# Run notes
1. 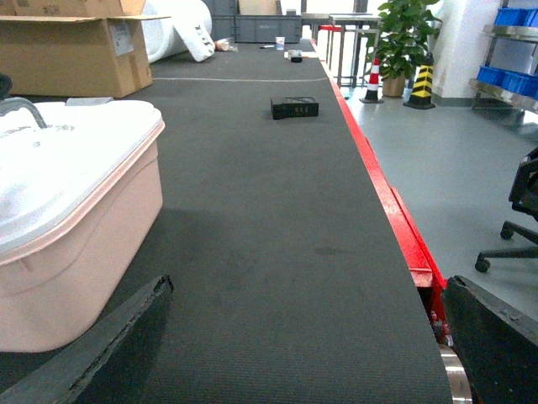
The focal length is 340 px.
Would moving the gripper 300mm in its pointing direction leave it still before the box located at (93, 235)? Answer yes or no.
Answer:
no
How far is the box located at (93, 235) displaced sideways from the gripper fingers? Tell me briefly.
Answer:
Estimate: 181mm left.
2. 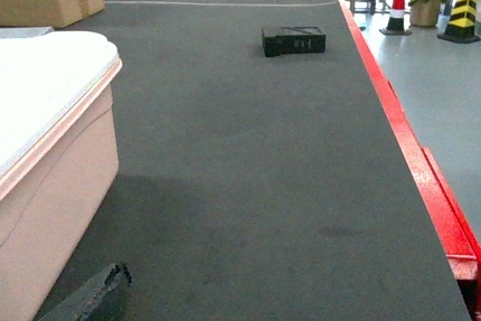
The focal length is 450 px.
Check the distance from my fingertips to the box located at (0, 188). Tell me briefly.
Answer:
About 229mm.
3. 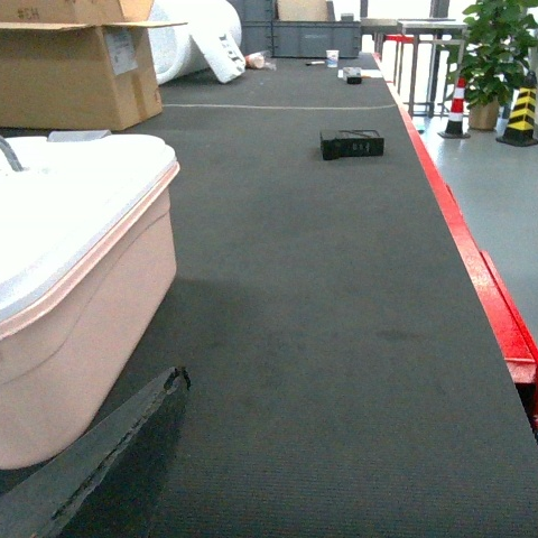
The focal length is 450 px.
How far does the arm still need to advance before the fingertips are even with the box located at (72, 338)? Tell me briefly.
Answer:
160mm from the fingertips.
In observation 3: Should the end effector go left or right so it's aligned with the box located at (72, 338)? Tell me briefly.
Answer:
Looks like left.
